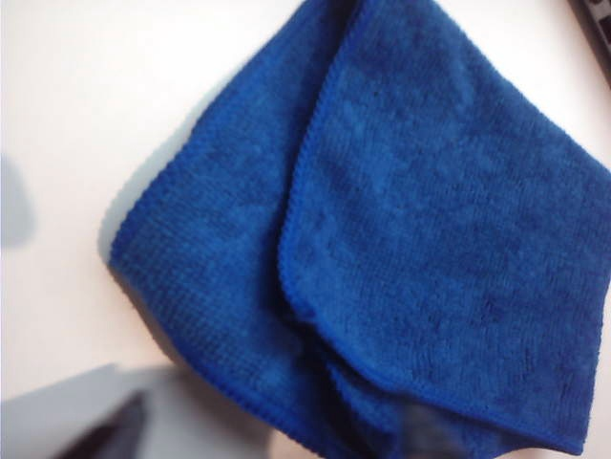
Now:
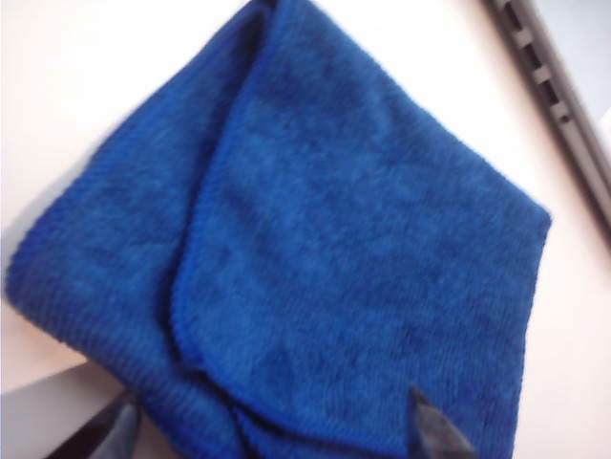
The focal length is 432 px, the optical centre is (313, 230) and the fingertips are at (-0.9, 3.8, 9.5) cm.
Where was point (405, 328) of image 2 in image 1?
[485, 298]
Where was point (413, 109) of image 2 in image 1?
[497, 79]
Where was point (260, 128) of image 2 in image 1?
[352, 95]
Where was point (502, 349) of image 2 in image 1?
[580, 322]
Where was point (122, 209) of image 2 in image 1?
[228, 173]
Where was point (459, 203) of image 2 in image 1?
[540, 175]
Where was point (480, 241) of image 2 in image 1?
[560, 214]
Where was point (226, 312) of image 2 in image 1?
[322, 273]
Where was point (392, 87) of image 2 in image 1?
[477, 56]
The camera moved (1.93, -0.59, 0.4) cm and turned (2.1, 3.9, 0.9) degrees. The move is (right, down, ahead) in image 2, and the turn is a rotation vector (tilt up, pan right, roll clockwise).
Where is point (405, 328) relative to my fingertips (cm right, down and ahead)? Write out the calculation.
Same point in image 1: (485, 298)
Lens distortion: small
Corrected for the turn = (485, 298) rotated by (-2.1, -3.9, -0.9) degrees = (454, 310)
Disparity in x = 454 − 405 = 49 px
Pixels from centre = 454 − 313 = 141 px
Depth = (focal length × move right − pixels from centre × move ahead) / disparity = (432 × 1.93 − 141 × 0.4) / 49 = (833.76 − 56.4) / 49 = 777.36 / 49 = 15.9 cm
Right of the camera = (x − centre x) × depth / focal length = (405 − 313) × 15.9 / 432 = 3.4 cm
Down from the camera = (y − centre y) × depth / focal length = (328 − 230) × 15.9 / 432 = 3.6 cm
Offset = (right, down, depth) − fingertips = (3.4, 3.6, 15.9) − (-0.9, 3.8, 9.5) = (4.3, -0.2, 6.4) cm
Between the fingers? no
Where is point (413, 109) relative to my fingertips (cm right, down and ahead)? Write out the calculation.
Same point in image 1: (497, 79)
Lens distortion: small
Corrected for the turn = (497, 79) rotated by (-2.1, -3.9, -0.9) degrees = (459, 98)
Disparity in x = 459 − 413 = 46 px
Pixels from centre = 459 − 313 = 146 px
Depth = (focal length × move right − pixels from centre × move ahead) / disparity = (432 × 1.93 − 146 × 0.4) / 46 = (833.76 − 58.4) / 46 = 775.36 / 46 = 16.9 cm
Right of the camera = (x − centre x) × depth / focal length = (413 − 313) × 16.9 / 432 = 3.9 cm
Down from the camera = (y − centre y) × depth / focal length = (109 − 230) × 16.9 / 432 = -4.7 cm
Offset = (right, down, depth) − fingertips = (3.9, -4.7, 16.9) − (-0.9, 3.8, 9.5) = (4.8, -8.5, 7.4) cm
Between the fingers? no
